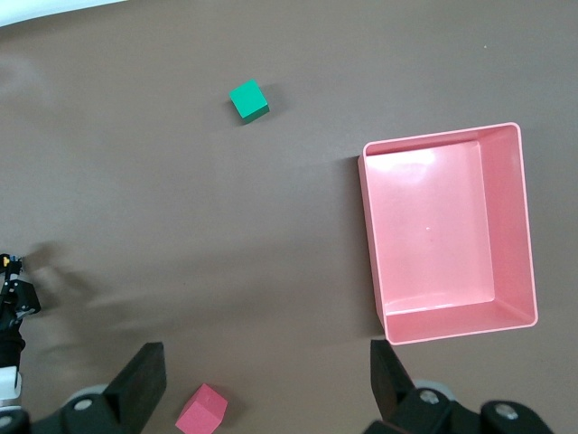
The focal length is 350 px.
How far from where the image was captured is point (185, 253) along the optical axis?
0.65 m

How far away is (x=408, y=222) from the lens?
63.5 cm

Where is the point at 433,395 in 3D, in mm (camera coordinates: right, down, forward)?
(42, 52, 102)

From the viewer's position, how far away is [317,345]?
0.66m

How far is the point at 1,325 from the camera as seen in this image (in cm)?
51.6

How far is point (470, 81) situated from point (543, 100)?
13.3cm

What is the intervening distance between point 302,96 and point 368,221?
0.817ft

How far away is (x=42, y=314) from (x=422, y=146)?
76.7cm

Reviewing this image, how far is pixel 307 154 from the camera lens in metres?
0.63

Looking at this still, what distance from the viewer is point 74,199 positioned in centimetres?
64.0

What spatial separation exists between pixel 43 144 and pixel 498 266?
0.85 meters

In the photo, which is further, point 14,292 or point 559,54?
point 559,54

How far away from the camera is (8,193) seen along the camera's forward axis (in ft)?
2.10

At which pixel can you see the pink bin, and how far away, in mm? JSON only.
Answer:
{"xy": [376, 271], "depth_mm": 592}

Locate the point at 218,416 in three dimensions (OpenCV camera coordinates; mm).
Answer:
(-128, 347, 608)

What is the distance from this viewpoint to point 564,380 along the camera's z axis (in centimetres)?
65.5

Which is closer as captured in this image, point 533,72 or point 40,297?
point 533,72

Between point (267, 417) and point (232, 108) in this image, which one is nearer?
point (232, 108)
